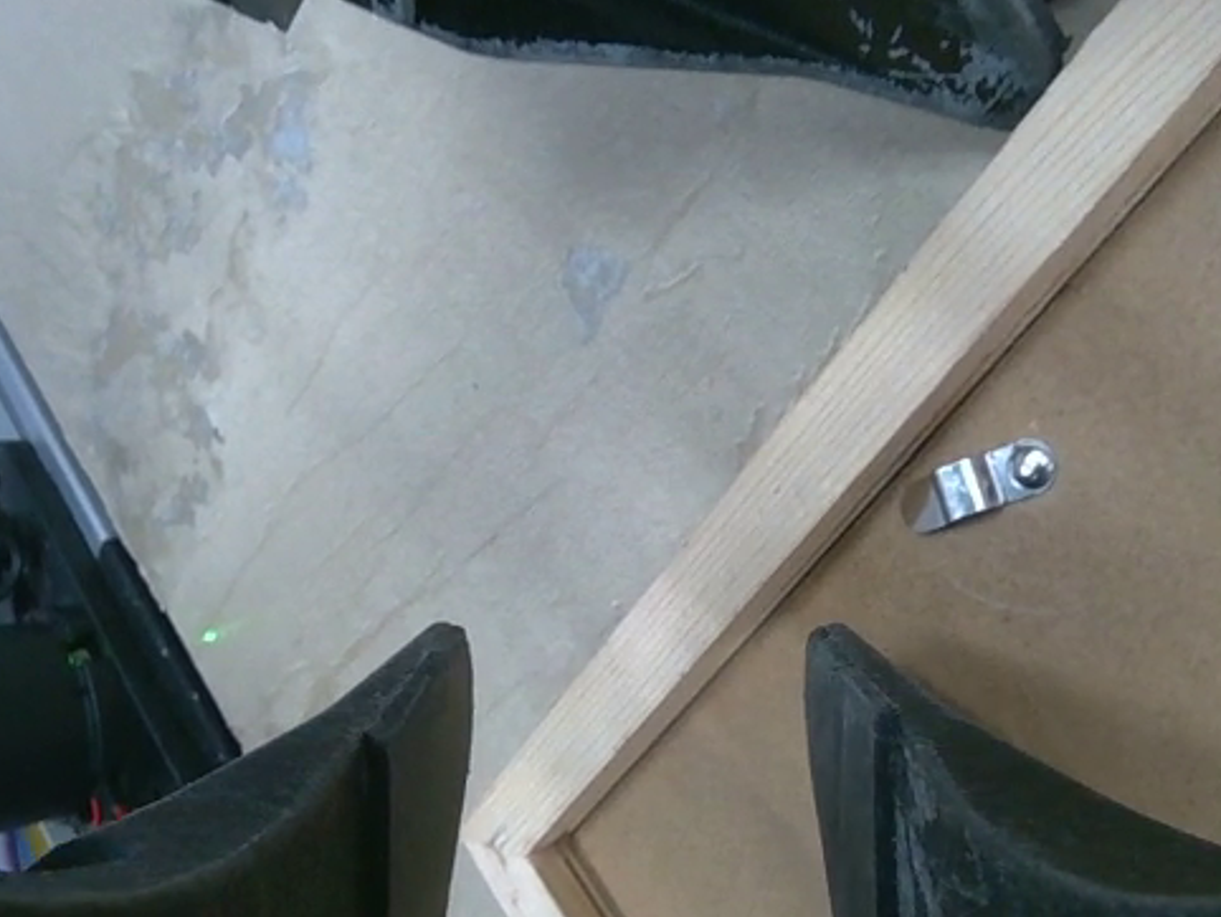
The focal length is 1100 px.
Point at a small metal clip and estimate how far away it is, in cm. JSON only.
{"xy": [1004, 477], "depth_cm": 15.1}
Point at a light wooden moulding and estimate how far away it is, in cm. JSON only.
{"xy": [1004, 269], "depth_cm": 13.8}
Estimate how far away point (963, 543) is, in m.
0.157
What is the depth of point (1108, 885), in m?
0.063
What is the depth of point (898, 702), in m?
0.110
